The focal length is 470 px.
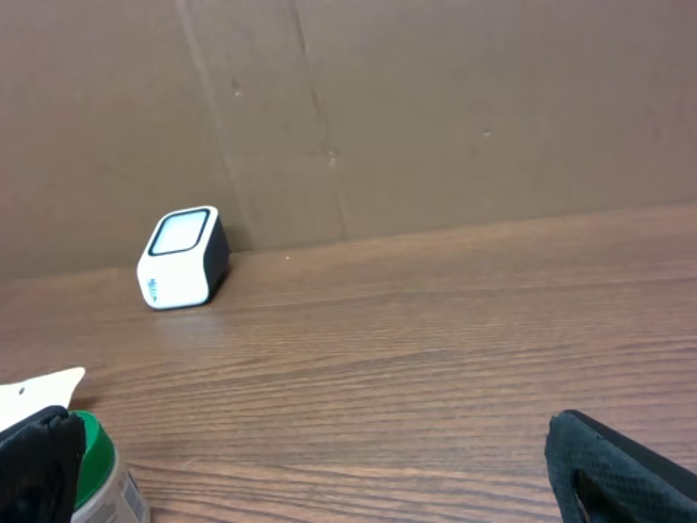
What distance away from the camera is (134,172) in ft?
2.257

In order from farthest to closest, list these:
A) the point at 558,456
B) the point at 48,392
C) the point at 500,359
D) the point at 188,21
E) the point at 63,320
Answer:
the point at 63,320, the point at 188,21, the point at 48,392, the point at 500,359, the point at 558,456

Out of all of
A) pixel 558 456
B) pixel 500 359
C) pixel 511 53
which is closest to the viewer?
pixel 558 456

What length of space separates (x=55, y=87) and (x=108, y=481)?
2.002 ft

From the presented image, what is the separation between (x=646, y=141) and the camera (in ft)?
1.762

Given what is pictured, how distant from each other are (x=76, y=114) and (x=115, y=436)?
0.498 metres

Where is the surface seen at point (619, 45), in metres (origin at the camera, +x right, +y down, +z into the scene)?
(0.280, -0.224, 0.498)

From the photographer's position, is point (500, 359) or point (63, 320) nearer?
point (500, 359)

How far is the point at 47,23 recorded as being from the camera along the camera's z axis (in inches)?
23.80

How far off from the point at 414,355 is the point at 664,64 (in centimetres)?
40.3

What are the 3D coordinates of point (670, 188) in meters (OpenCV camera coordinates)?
(0.369, -0.084, 0.555)

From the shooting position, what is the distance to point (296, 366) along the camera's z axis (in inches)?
16.77

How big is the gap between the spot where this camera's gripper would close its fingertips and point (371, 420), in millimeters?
270

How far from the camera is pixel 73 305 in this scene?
0.655 m

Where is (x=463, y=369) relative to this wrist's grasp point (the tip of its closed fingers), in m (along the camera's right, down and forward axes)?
(0.096, 0.052, 0.285)

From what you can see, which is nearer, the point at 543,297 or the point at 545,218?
the point at 543,297

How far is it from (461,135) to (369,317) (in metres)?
0.256

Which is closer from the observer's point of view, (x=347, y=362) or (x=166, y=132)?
(x=347, y=362)

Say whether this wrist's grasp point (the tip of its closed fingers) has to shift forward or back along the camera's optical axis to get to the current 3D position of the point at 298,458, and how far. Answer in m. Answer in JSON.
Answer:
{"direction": "forward", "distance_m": 0.236}

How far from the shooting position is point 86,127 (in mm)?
668

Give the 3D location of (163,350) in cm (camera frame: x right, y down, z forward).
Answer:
(-19.9, 9.6, 49.5)

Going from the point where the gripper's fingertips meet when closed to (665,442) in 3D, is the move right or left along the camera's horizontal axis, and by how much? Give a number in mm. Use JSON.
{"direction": "right", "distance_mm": 194}

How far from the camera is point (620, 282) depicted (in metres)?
0.442

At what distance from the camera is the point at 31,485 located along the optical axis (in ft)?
0.254

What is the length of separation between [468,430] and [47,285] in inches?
28.59

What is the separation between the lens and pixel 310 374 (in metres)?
0.413

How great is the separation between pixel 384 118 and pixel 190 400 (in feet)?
1.275
